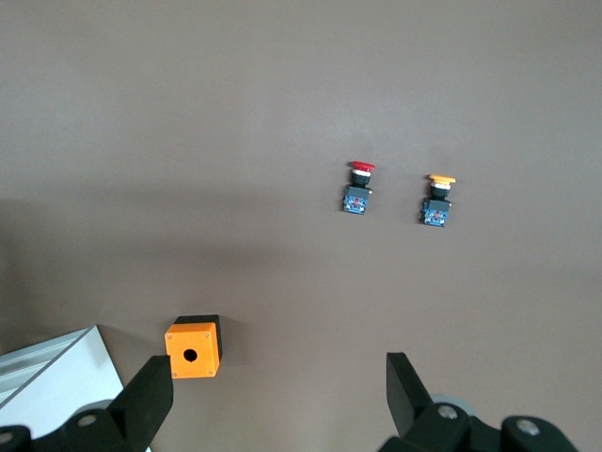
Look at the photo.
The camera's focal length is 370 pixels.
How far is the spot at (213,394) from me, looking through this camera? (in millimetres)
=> 644 millimetres
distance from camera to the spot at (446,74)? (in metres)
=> 0.548 metres
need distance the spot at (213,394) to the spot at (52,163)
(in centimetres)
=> 46.8 centimetres
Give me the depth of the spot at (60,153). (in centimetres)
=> 56.5 centimetres
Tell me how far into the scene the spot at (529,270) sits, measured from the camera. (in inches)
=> 23.9 inches
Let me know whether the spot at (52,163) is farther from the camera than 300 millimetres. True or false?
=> True
